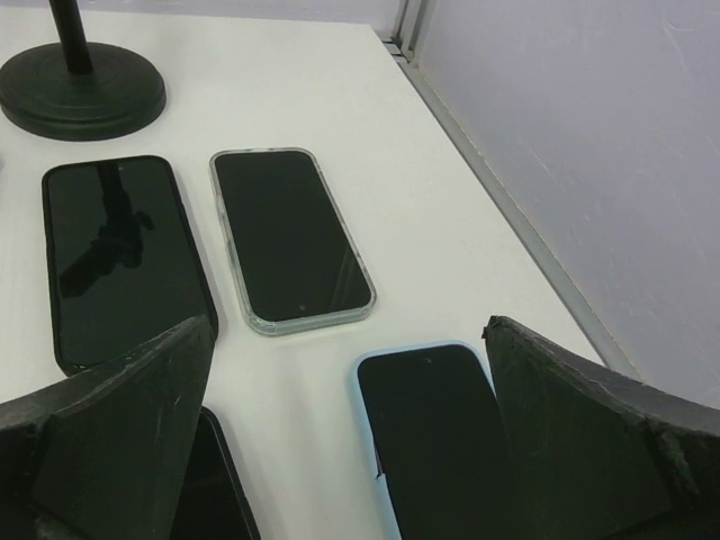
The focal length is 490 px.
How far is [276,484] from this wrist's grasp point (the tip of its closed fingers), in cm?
10.5

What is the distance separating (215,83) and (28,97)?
137 millimetres

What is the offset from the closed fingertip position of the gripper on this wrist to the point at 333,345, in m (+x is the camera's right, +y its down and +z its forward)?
(-0.011, 0.024, 0.115)

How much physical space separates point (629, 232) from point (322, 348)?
9.40 inches

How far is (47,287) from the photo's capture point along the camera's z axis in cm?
25.3

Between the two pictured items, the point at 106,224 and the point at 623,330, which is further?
the point at 623,330

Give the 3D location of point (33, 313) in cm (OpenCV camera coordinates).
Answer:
(-16.5, 2.2, 24.2)

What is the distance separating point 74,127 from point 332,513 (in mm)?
296

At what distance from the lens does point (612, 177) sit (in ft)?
1.159

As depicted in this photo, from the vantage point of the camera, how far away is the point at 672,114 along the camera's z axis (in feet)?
1.005

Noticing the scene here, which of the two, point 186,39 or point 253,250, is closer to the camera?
point 253,250

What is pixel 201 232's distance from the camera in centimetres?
29.8

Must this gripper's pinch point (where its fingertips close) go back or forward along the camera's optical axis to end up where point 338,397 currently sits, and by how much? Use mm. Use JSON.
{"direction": "forward", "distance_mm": 96}

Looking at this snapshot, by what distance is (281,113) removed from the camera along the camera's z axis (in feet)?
1.307

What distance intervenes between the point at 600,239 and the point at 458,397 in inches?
7.85

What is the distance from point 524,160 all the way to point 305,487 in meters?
0.337

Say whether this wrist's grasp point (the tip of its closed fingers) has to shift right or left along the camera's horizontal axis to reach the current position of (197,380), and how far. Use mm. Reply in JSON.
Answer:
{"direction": "left", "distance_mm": 41}

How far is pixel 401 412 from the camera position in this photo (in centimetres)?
23.9

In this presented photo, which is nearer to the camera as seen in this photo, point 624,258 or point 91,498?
point 91,498

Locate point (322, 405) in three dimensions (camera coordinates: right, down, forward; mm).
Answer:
(-19, 67, 241)

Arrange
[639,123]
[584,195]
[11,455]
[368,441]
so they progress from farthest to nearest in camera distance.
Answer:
[584,195] > [639,123] > [368,441] > [11,455]

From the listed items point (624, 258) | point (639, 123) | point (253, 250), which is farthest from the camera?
point (624, 258)

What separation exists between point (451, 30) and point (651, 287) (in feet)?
1.072

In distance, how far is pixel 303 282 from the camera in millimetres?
277

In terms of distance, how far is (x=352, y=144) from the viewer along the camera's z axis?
38.8 centimetres

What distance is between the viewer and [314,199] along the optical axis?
0.326 meters

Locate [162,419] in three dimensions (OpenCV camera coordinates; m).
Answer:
(-0.045, 0.034, 0.109)
